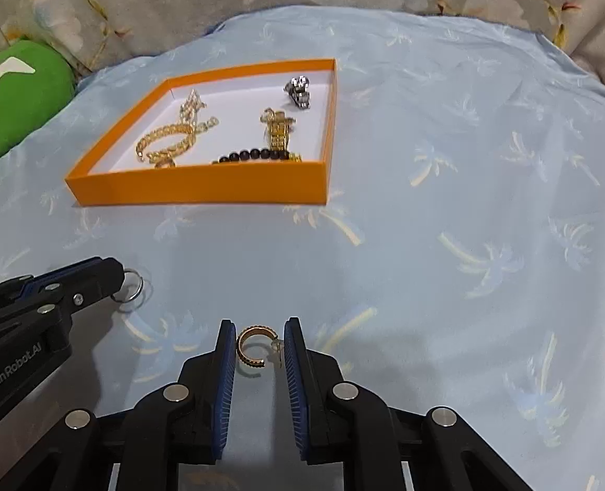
pixel (1, 364) z distance from camera (cm): 5.2
pixel (78, 97) depth estimate (cm): 42.7
pixel (316, 333) depth (cm): 14.1
d(pixel (487, 161), pixel (316, 333)) (cm): 18.4
